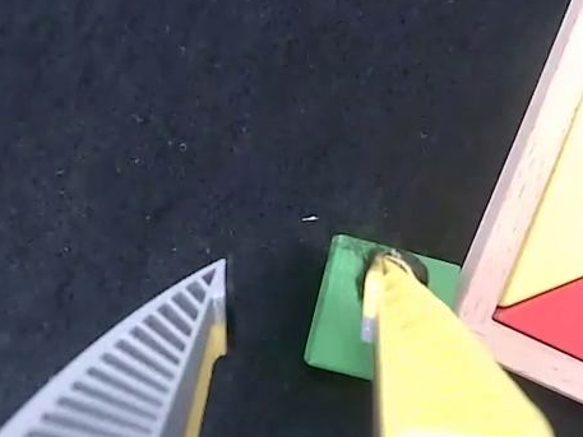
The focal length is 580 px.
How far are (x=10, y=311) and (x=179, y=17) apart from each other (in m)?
0.093

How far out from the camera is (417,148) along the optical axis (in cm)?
17.0

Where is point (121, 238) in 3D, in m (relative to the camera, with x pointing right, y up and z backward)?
(-0.046, -0.006, -0.156)

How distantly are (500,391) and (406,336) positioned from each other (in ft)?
0.065

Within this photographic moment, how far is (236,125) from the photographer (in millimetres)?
163

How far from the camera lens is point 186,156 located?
0.160 m

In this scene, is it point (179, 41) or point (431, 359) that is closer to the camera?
point (431, 359)

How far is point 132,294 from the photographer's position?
155 millimetres

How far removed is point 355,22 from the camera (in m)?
0.170

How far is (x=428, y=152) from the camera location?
17.0cm

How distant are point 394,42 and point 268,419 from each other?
113 mm

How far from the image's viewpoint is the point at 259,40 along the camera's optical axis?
166 mm

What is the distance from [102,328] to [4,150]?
0.055 metres

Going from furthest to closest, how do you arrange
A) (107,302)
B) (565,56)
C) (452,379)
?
(565,56) → (107,302) → (452,379)

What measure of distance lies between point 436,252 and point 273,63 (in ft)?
0.236

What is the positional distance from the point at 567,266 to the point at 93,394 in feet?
0.443

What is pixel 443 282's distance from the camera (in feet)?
0.518

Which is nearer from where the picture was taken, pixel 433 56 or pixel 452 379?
pixel 452 379

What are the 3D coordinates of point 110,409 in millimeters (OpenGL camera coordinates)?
(-27, -29, -87)

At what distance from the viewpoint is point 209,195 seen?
160 mm

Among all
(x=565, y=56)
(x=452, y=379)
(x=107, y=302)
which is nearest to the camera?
(x=452, y=379)

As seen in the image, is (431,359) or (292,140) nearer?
(431,359)

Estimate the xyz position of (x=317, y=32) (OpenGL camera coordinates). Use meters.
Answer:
(0.007, 0.055, -0.168)
